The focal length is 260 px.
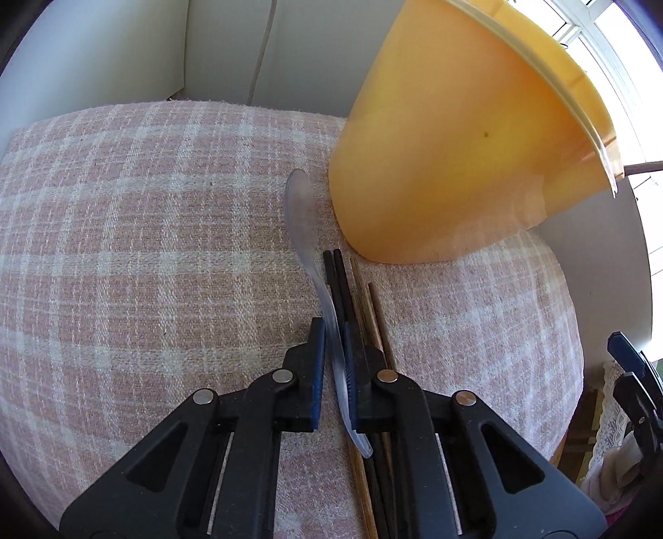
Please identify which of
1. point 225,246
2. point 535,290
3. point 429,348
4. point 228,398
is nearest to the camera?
point 228,398

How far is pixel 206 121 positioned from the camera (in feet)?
0.456

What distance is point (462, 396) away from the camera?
6.2 cm

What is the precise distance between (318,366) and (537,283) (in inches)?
11.32

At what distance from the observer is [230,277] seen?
114 mm

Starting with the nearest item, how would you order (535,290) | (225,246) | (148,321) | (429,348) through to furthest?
(148,321) < (225,246) < (429,348) < (535,290)

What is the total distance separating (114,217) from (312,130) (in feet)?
0.483

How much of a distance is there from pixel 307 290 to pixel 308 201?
5.5cm

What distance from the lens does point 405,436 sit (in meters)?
0.050

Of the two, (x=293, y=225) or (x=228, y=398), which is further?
(x=293, y=225)

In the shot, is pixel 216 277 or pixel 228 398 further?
pixel 216 277

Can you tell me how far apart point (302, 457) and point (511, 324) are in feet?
0.667

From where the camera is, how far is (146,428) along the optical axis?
0.243 feet

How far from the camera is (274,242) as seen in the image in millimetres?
129

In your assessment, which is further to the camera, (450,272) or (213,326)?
(450,272)

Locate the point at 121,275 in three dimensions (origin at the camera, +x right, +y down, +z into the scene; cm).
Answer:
(-9.8, 0.4, 9.1)

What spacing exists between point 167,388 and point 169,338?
0.023 metres

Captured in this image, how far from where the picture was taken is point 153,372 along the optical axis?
0.280 ft

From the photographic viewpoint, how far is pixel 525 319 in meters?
0.199

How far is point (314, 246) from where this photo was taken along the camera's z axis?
5.49 inches

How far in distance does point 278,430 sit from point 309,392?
0.016 meters

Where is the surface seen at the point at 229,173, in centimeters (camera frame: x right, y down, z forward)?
(-5.7, -5.4, 13.1)

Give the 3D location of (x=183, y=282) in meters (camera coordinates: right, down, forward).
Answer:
(-0.067, 0.007, 0.104)
